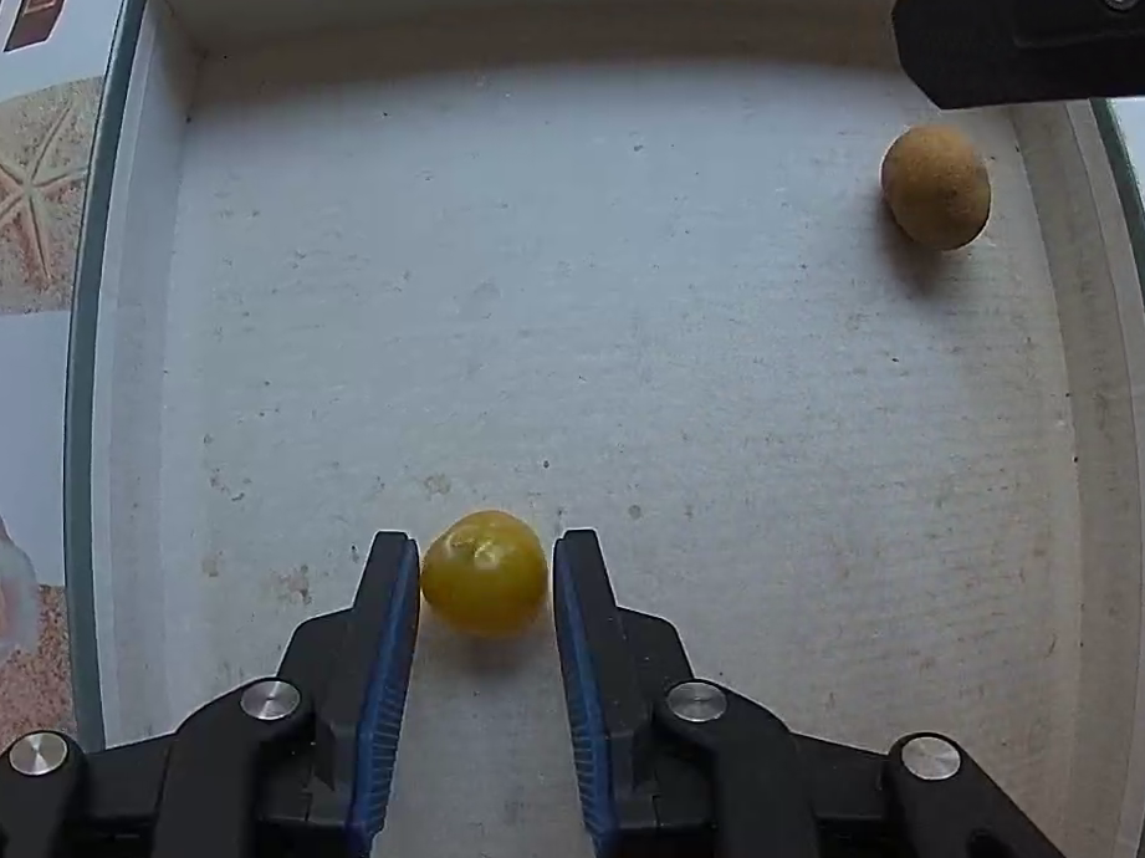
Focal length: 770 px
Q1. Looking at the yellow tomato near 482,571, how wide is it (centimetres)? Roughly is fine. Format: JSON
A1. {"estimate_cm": 2}

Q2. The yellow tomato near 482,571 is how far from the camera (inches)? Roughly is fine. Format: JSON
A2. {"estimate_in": 5}

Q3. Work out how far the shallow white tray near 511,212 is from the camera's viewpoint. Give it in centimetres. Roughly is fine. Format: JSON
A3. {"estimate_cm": 16}

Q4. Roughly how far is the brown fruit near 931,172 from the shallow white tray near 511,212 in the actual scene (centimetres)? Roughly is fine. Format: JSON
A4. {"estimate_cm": 9}

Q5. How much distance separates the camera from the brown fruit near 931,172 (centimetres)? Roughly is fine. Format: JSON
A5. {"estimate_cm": 13}

